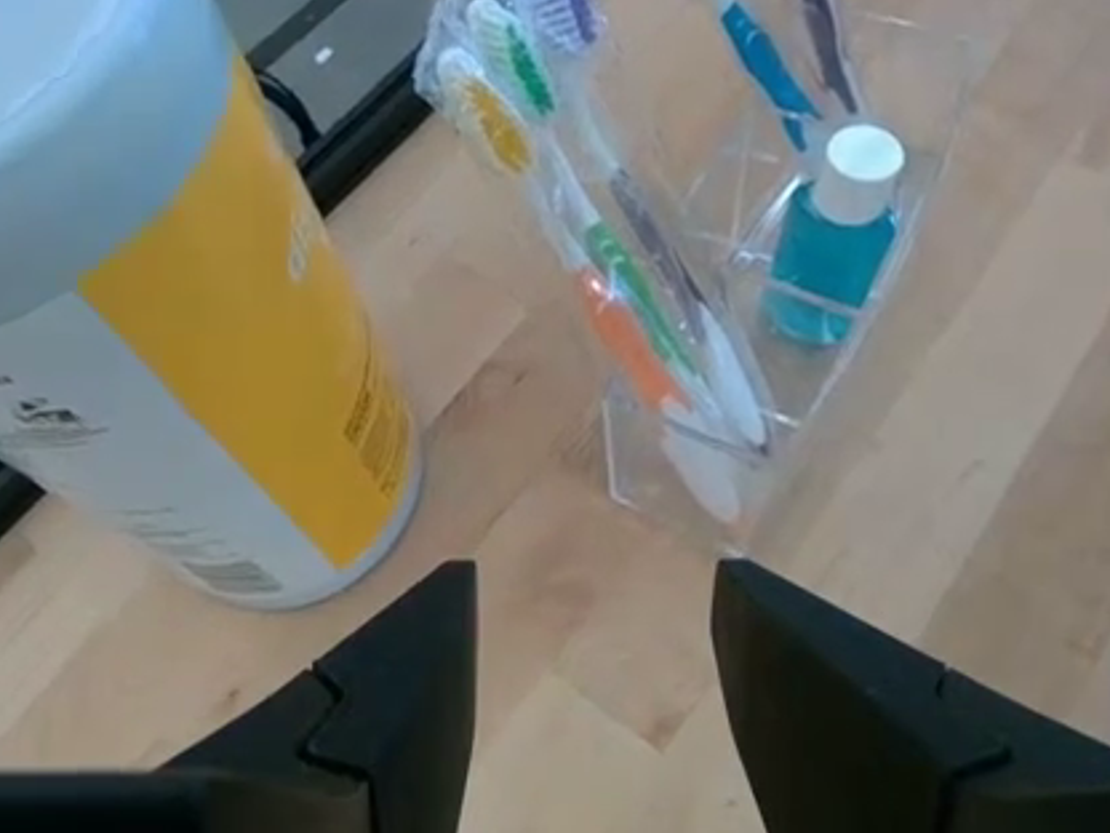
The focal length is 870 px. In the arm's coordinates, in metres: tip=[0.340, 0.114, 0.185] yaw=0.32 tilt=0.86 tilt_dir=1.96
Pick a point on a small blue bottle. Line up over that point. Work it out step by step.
Small blue bottle: at (839, 220)
Where the gripper would land: (598, 789)
Error right in the image ≈ 0.082 m
Error up in the image ≈ 0.153 m
Image right, in the arm's axes = (cos(yaw), sin(yaw)) = (cos(0.32), sin(0.32)) = (0.949, 0.315)
Image up, in the arm's axes = (-sin(yaw), cos(yaw)) = (-0.315, 0.949)
Move = error right · image right + error up · image up = 0.082 · (0.949, 0.315) + 0.153 · (-0.315, 0.949) = (0.030, 0.171) m
Target = tip + move = (0.340, 0.114) + (0.030, 0.171) = (0.370, 0.285) m
Distance to move = √(0.030² + 0.171²) = 0.174 m
Lined up before the move (within 0.02 m)? 0.174 ≥ 0.02, so no
